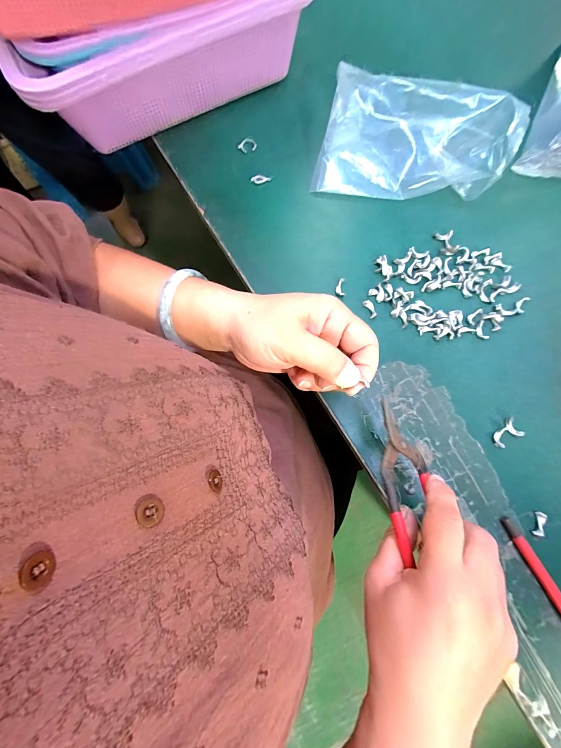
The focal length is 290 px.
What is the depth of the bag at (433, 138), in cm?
30.5
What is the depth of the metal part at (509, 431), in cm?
25.9
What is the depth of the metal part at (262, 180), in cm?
32.8
